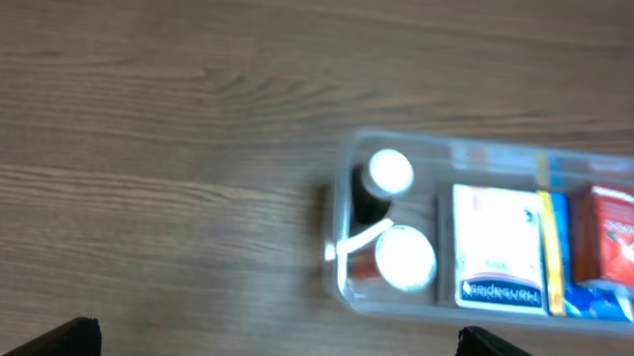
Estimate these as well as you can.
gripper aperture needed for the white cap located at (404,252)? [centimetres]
roughly 3.3 centimetres
